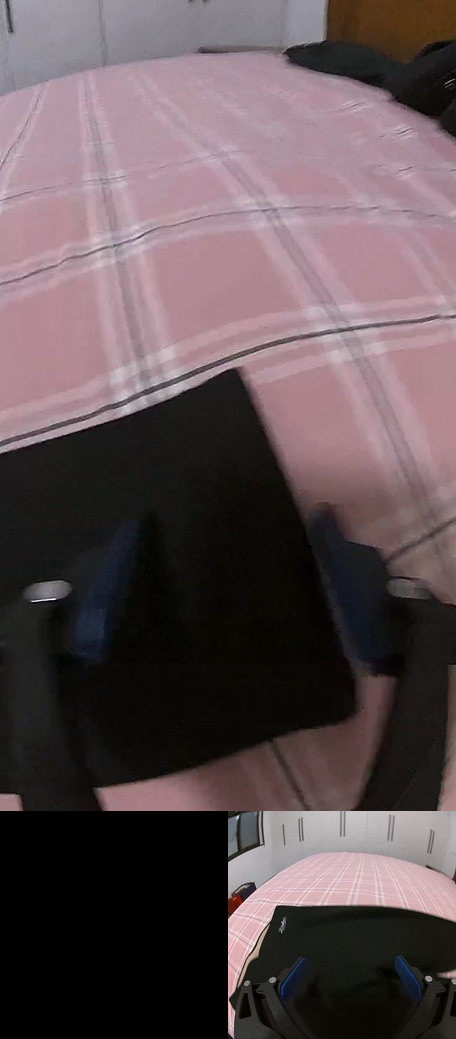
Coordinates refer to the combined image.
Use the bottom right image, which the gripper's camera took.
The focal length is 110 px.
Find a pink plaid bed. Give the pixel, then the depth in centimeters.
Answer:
[347,881], 45.8 centimeters

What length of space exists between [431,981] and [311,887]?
17.77 inches

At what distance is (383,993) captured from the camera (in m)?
0.14

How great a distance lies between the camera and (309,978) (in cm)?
17.2

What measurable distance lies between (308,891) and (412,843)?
1834mm

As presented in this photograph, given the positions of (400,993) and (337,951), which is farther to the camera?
(337,951)

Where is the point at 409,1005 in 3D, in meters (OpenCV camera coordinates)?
(0.105, 0.133, 0.114)

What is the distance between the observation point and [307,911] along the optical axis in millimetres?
293

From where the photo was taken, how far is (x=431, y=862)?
3.753 feet

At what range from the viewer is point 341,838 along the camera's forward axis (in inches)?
52.48

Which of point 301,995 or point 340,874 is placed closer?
point 301,995

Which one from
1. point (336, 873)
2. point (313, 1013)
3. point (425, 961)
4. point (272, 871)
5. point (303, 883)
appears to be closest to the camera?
point (313, 1013)

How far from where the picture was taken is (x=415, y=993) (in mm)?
57

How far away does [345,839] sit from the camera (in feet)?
4.37

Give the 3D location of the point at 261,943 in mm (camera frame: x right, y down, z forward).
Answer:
(-201, 45, 213)

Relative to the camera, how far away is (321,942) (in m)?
0.22

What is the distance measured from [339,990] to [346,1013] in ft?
0.14

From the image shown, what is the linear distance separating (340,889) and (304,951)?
276 millimetres
